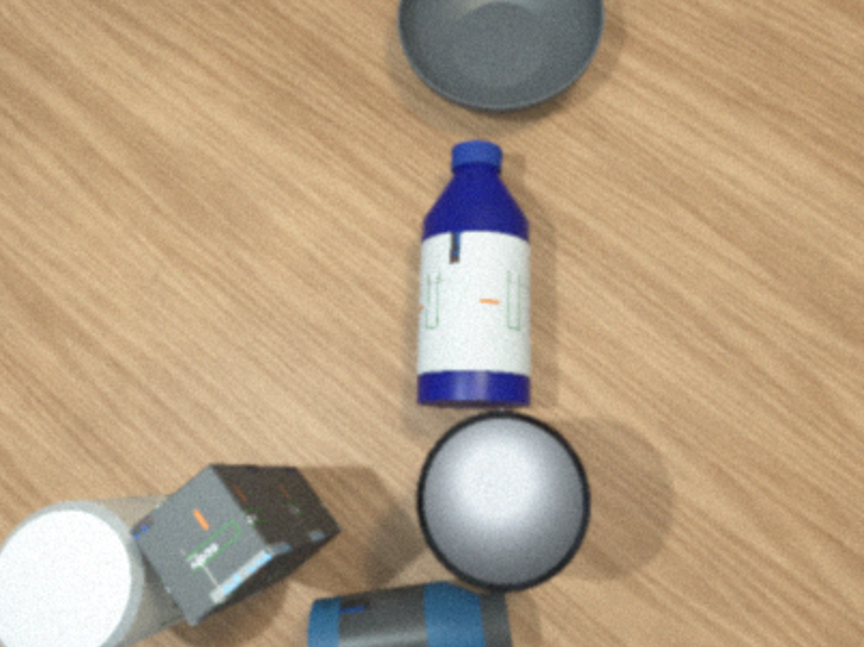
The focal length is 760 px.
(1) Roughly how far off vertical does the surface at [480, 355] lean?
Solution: 82°
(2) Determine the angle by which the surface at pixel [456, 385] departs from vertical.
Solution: 75°
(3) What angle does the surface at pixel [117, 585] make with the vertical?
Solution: 89°
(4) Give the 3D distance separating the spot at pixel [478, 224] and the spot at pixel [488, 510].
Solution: 0.150 m
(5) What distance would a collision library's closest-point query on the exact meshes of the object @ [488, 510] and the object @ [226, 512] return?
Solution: 0.053 m
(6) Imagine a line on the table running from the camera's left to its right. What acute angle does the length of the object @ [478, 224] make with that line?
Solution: 88°
